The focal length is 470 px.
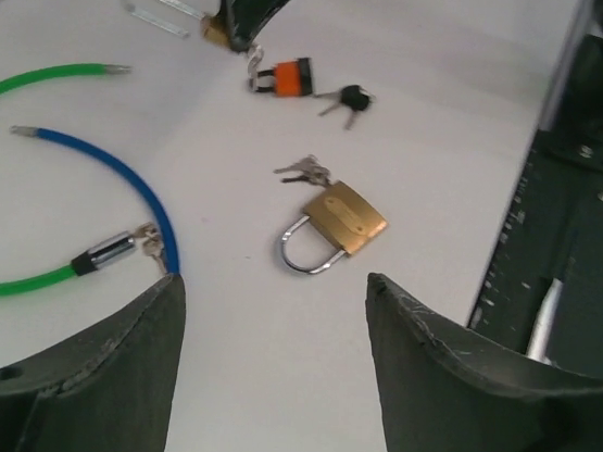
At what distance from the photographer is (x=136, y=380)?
9.4 cm

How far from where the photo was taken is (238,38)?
1.051 ft

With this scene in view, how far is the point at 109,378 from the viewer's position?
79 mm

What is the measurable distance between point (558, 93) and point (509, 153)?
4.08 inches

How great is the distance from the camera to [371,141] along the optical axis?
0.51 m

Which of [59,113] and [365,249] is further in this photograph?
[59,113]

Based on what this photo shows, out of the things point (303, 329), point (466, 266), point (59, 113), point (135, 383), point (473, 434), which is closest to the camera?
point (473, 434)

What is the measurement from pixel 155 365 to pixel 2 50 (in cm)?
63.7

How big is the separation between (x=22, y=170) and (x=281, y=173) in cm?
27.9

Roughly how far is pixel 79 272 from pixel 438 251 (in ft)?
1.09

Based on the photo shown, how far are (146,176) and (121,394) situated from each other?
1.396 ft

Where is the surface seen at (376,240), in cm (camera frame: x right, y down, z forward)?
(7.1, 1.4, 44.7)

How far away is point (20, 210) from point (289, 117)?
29.8 centimetres

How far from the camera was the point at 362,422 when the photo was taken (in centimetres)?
37.0

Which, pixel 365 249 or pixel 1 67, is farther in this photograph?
pixel 1 67

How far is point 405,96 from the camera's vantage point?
53.7 cm

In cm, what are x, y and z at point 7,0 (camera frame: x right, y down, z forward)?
(-40.8, -31.3, 62.4)

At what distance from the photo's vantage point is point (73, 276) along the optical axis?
42.6 centimetres

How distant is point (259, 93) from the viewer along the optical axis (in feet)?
1.77

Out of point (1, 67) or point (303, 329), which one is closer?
point (303, 329)

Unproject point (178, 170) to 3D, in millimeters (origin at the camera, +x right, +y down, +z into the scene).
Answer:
(-129, -59, 486)

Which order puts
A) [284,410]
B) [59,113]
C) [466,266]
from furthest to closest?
[59,113]
[466,266]
[284,410]

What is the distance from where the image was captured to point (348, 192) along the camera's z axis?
454 mm
